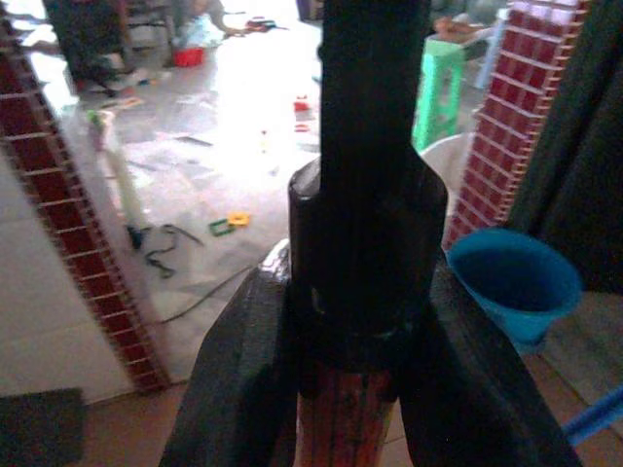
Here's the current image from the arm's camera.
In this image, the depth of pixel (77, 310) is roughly 70.7 cm.
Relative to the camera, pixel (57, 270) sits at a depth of 64.6 cm.
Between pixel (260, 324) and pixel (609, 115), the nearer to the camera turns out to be pixel (260, 324).
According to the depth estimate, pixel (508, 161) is 93.3 cm from the camera.
